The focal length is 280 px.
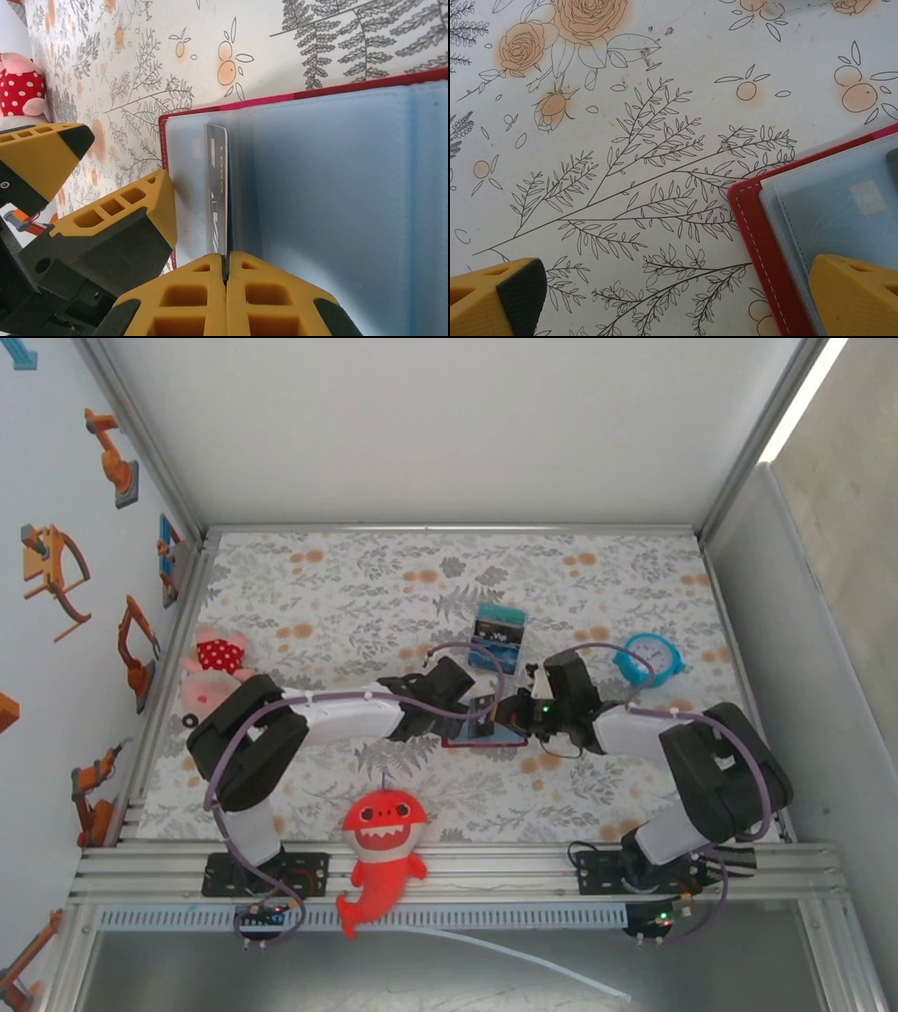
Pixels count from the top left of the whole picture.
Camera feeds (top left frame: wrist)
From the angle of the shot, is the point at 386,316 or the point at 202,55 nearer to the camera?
the point at 386,316

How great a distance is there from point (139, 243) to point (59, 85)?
1.216ft

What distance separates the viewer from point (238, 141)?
124mm

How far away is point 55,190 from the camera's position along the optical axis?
0.685ft

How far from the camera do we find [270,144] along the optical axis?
0.11 meters

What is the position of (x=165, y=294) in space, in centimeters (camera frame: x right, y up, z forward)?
(-1.5, -3.1, 6.8)

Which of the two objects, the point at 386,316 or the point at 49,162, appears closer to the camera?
the point at 386,316

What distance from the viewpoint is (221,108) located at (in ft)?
0.45

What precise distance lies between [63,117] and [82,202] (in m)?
0.13

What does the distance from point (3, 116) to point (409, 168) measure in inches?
22.18

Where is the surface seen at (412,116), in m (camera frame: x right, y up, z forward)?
(0.049, 0.013, 0.072)

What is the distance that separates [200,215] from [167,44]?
0.337 feet

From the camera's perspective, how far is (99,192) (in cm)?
32.1

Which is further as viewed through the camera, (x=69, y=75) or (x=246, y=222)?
(x=69, y=75)

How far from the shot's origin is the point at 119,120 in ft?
0.79

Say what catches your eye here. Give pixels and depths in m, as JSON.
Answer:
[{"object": "thin credit card", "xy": [217, 184], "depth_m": 0.121}]

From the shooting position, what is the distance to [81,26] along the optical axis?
282 millimetres

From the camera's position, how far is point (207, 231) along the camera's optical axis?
0.14m
